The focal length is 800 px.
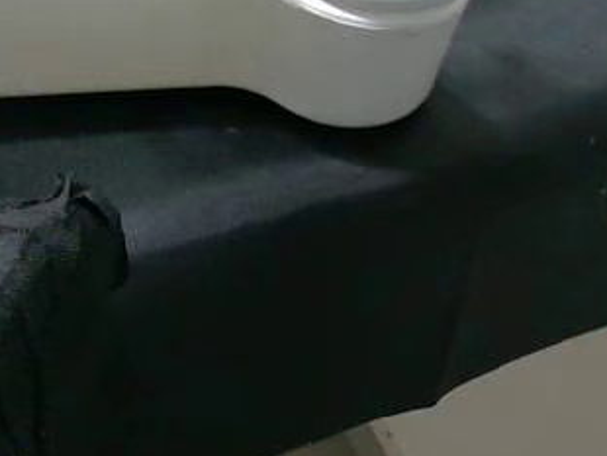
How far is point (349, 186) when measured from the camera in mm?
216

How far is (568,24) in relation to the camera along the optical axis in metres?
0.29

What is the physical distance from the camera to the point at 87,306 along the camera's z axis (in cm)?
9.4

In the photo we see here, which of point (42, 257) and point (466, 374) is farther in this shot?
point (466, 374)

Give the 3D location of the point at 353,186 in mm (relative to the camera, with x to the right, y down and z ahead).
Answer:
(13, -11, 216)

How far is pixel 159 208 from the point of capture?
7.90 inches

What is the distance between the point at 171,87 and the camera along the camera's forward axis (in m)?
0.22

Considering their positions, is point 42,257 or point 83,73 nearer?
point 42,257

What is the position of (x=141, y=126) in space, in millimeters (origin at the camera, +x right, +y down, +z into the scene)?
(-44, -28, 216)

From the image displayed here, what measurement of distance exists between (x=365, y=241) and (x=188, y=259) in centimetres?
5.2

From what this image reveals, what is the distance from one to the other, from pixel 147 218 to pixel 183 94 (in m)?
0.04

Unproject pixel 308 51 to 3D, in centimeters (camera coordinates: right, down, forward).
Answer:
(0.1, -4.5, 20.0)

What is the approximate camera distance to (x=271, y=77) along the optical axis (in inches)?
8.40

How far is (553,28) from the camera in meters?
0.28

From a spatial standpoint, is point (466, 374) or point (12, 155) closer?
point (12, 155)

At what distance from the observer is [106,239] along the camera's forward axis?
102mm

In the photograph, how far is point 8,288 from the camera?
75mm

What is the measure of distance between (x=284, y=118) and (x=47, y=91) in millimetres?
65

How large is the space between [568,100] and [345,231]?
0.313 ft

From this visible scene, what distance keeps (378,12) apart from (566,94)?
9.7cm

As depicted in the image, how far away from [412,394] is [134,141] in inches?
5.25

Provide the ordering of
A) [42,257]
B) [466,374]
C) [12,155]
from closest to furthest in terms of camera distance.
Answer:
[42,257] < [12,155] < [466,374]

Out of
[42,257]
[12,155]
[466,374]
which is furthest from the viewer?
[466,374]
